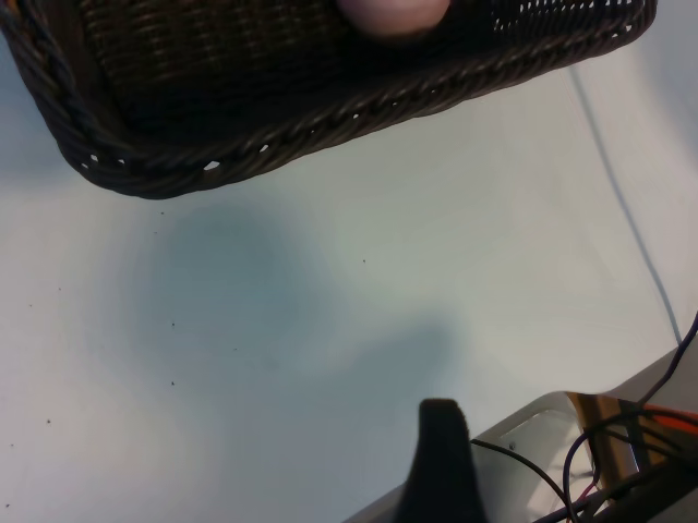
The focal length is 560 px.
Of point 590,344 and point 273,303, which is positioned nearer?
point 273,303

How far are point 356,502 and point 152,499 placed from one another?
11.5 cm

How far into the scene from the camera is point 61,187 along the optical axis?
0.28 meters

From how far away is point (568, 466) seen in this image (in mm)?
396

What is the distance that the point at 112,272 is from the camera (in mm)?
283

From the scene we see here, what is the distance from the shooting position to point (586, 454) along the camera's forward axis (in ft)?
1.33

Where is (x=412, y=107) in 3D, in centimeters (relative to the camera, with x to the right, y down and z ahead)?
(2.5, -6.1, 25.0)

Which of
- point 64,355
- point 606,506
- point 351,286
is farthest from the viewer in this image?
point 606,506

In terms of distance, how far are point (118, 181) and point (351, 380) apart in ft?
0.59

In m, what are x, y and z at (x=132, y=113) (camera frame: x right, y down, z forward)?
(-0.111, -0.065, 0.281)

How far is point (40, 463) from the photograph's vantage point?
270 mm

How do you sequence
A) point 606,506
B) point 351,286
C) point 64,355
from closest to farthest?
point 64,355
point 351,286
point 606,506

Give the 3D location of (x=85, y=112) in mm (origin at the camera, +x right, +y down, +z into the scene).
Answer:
(-98, -48, 206)

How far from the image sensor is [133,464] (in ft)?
0.94

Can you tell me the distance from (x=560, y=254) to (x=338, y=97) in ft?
0.74

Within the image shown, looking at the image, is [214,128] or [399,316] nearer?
[214,128]

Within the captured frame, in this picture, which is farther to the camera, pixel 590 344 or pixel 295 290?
pixel 590 344

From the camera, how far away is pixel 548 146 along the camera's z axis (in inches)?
15.51

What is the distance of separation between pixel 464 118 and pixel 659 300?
8.44 inches

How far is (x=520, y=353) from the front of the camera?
0.38 meters

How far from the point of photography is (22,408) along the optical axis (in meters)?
0.27

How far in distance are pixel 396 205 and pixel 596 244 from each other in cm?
16.3

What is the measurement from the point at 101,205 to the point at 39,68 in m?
0.09
